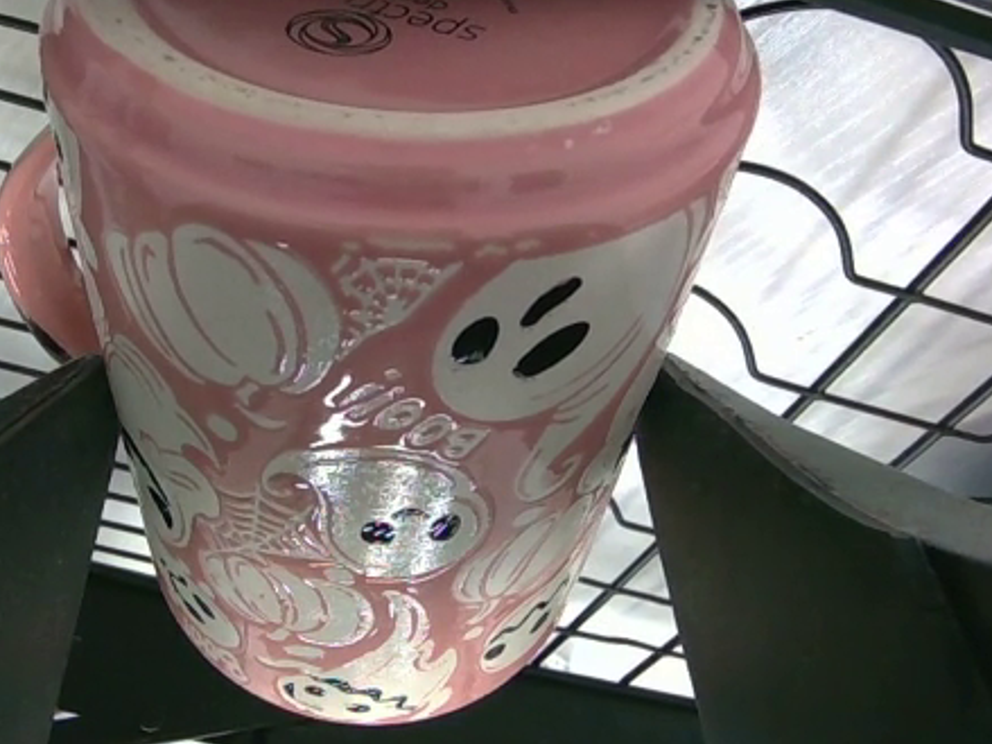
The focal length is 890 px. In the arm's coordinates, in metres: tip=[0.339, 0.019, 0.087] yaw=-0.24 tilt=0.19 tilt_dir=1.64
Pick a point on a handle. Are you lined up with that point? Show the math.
Handle: pixel (37, 265)
Going straight down, the gripper lands at: (374, 375)
Offset right in the image ≈ -0.054 m
Offset up in the image ≈ 0.020 m
Image right, in the arm's axes = (cos(yaw), sin(yaw)) = (cos(-0.24), sin(-0.24)) = (0.971, -0.238)
Image up, in the arm's axes = (-sin(yaw), cos(yaw)) = (0.238, 0.971)
Move = offset right · image right + offset up · image up = -0.054 · (0.971, -0.238) + 0.020 · (0.238, 0.971) = (-0.048, 0.032) m
Goal = tip + move = (0.339, 0.019) + (-0.048, 0.032) = (0.291, 0.051) m
Length of the move = √((-0.048)² + 0.032²) = 0.058 m
Lined up (within 0.02 m)? 0.058 ≥ 0.02, so no
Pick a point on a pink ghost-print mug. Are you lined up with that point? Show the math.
Pink ghost-print mug: pixel (394, 175)
Going straight down, the gripper lands at: (374, 375)
Offset right in the image ≈ 0.006 m
Offset up in the image ≈ 0.068 m
Image right, in the arm's axes = (cos(yaw), sin(yaw)) = (cos(-0.24), sin(-0.24)) = (0.971, -0.238)
Image up, in the arm's axes = (-sin(yaw), cos(yaw)) = (0.238, 0.971)
Move = offset right · image right + offset up · image up = 0.006 · (0.971, -0.238) + 0.068 · (0.238, 0.971) = (0.022, 0.065) m
Goal = tip + move = (0.339, 0.019) + (0.022, 0.065) = (0.361, 0.084) m
Length of the move = √(0.022² + 0.065²) = 0.069 m
Lined up (within 0.02 m)? 0.069 ≥ 0.02, so no
